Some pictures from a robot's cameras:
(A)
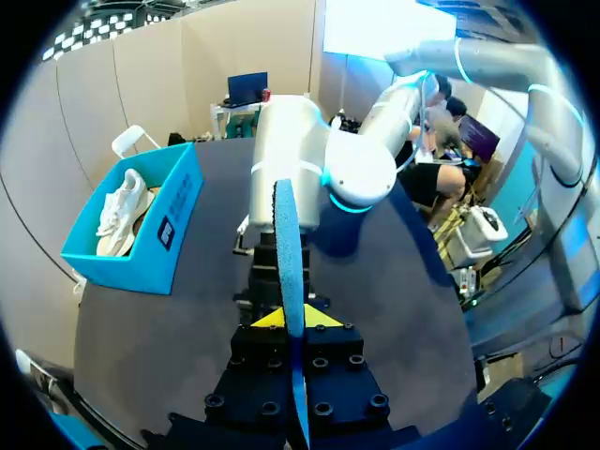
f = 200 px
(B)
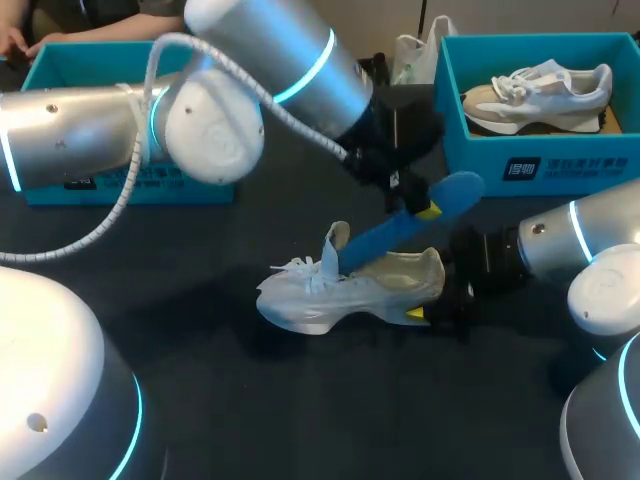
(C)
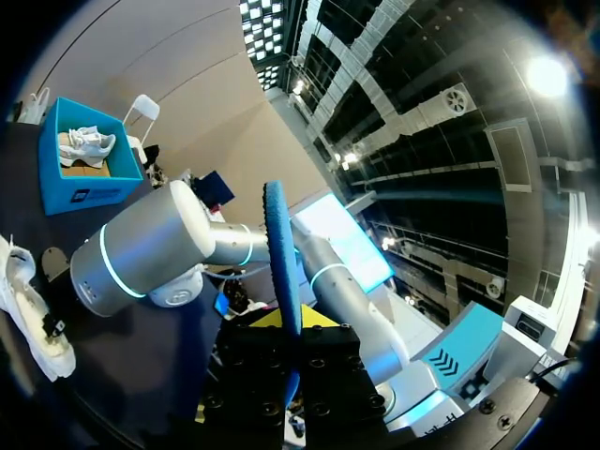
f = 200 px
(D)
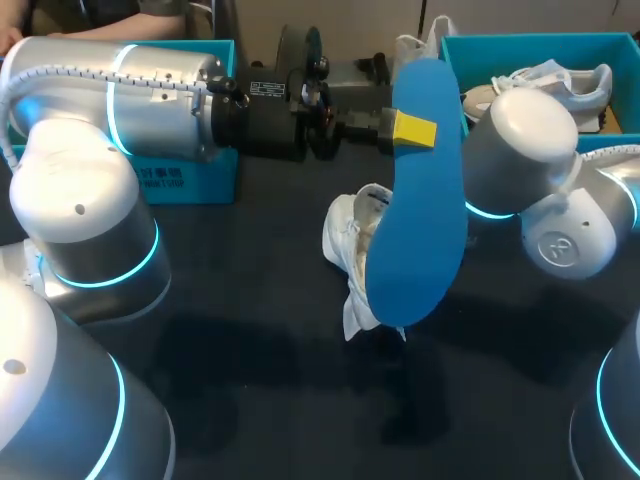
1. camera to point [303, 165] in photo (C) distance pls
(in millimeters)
2225 millimetres
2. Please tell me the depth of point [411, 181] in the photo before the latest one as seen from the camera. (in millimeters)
5192 millimetres
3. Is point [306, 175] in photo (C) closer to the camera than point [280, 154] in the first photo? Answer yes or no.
no
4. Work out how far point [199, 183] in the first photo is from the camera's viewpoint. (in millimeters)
520 millimetres
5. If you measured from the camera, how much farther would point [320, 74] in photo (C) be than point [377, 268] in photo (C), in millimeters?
3543 millimetres
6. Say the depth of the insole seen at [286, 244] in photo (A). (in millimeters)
84 millimetres
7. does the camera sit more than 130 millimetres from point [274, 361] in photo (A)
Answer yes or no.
no
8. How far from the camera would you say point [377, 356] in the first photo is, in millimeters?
280 millimetres
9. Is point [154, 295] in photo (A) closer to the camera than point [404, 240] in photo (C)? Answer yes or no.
yes
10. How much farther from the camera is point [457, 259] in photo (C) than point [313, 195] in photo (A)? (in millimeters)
4394 millimetres
